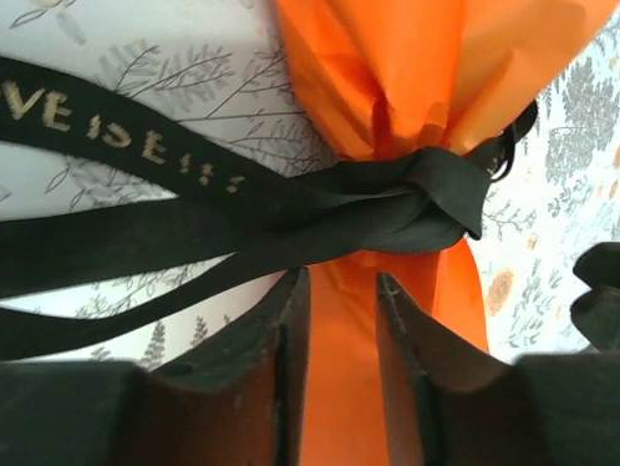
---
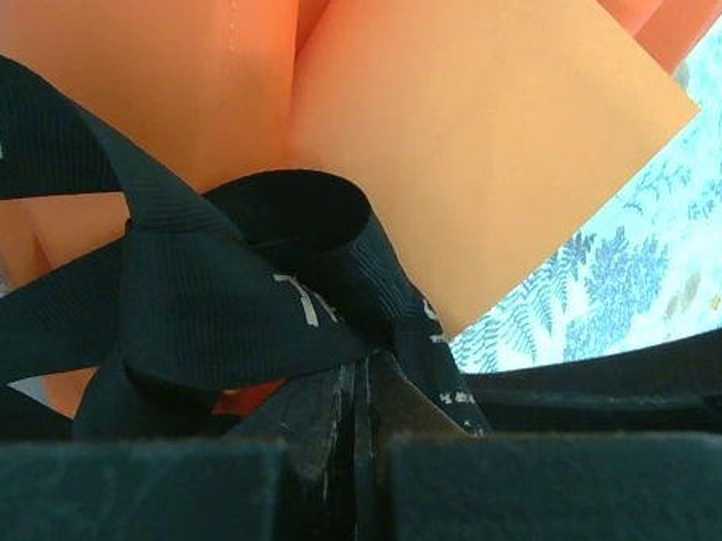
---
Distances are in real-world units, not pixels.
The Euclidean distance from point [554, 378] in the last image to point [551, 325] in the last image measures 0.237 metres.
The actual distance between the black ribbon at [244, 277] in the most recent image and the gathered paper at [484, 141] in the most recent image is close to 0.058 metres.
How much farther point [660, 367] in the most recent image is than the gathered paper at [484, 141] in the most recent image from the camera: 0.025 metres.
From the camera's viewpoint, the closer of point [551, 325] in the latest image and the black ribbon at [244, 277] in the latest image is the black ribbon at [244, 277] in the latest image.
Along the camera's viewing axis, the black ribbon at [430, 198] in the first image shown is 0.162 metres out.
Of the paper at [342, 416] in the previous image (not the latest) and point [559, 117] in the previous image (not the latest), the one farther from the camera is point [559, 117] in the previous image (not the latest).
